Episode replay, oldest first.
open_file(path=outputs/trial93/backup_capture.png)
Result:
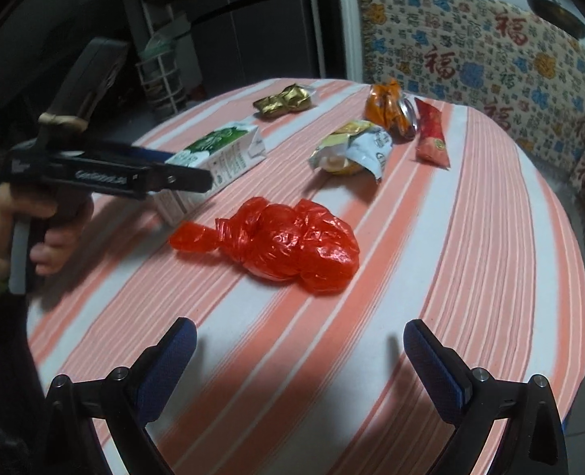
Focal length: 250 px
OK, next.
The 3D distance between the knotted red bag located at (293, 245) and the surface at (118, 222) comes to 203 mm.
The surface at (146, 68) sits 1308 mm from the camera.
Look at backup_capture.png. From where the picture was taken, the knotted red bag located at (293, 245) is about 134 mm away.
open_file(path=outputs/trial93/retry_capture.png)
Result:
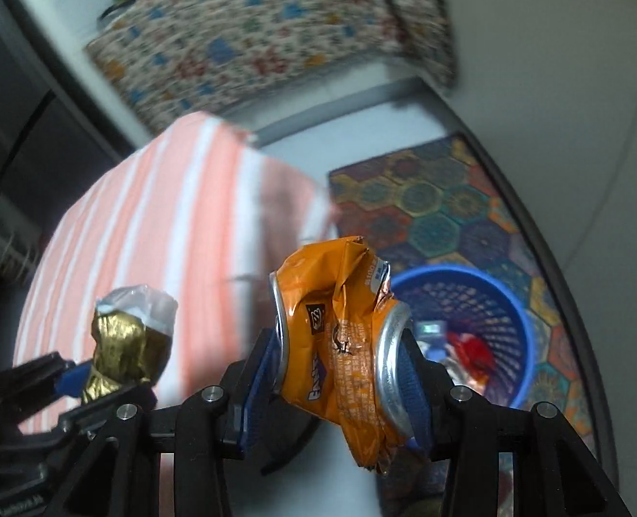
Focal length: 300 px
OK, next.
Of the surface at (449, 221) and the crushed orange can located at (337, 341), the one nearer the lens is the crushed orange can located at (337, 341).
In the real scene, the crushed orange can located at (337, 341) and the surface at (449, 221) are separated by 672 mm, point to point.
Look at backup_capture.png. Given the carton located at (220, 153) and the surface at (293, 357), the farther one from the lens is the carton located at (220, 153).
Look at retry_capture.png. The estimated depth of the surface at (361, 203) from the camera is 811 mm.
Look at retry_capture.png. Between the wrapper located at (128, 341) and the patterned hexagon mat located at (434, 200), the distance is 758 mm.
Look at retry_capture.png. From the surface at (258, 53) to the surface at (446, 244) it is 799 mm.
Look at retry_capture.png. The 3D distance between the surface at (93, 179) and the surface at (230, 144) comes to 1090 mm.
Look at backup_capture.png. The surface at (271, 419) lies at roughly 98 mm from the camera.
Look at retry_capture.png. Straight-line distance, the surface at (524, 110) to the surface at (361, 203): 504 mm.
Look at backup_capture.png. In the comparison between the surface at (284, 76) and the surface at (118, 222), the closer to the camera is the surface at (118, 222).
